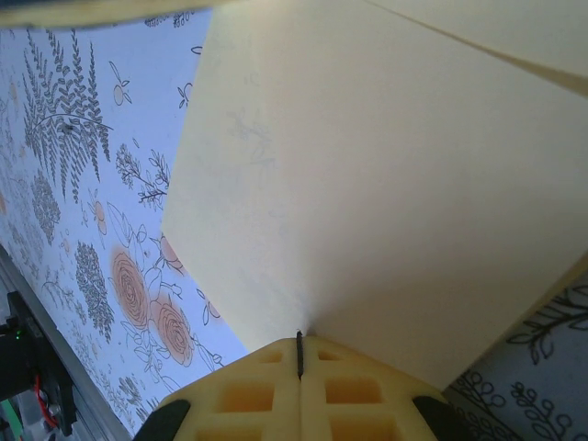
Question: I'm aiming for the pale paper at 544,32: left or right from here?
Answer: right

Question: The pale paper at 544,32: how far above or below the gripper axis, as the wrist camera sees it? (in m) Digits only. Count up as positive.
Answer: +0.074

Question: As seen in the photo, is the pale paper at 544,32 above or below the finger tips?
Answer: above

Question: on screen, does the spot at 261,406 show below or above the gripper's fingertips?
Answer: below

